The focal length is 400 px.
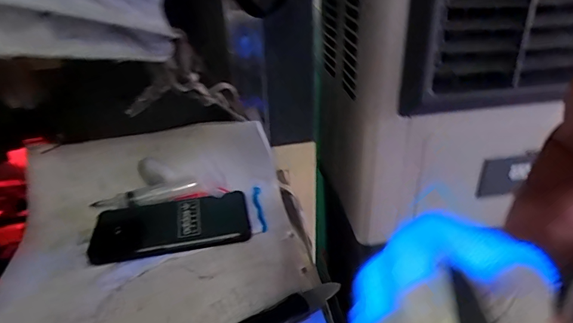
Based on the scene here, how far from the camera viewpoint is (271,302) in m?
0.359

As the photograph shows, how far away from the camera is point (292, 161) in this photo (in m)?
0.574

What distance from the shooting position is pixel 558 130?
42.7 cm

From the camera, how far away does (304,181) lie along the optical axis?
1.944ft

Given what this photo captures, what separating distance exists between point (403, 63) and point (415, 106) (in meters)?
0.074

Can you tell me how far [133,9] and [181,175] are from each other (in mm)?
243

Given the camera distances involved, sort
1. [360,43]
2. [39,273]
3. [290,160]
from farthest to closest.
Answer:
1. [360,43]
2. [290,160]
3. [39,273]

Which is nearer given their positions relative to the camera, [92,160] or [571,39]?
[92,160]

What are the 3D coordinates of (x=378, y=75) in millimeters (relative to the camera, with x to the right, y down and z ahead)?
(146, -136, 636)

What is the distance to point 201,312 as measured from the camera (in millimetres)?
353

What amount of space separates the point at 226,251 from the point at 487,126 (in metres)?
0.528

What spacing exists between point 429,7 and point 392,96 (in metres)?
0.139

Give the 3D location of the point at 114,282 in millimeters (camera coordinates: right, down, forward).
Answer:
(-164, 116, 382)

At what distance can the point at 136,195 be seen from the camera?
0.469 m

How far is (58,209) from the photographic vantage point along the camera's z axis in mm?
468

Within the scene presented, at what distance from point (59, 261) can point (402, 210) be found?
1.820ft

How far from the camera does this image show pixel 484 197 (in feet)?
2.511

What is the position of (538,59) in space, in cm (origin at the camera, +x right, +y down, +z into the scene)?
(38.9, -15.7, 61.5)

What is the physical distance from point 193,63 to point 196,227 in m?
0.173

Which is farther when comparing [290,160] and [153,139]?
[290,160]

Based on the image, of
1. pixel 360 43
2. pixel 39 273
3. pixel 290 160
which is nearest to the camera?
pixel 39 273

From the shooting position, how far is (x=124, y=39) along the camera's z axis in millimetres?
293

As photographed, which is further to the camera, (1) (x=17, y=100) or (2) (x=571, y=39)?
(2) (x=571, y=39)
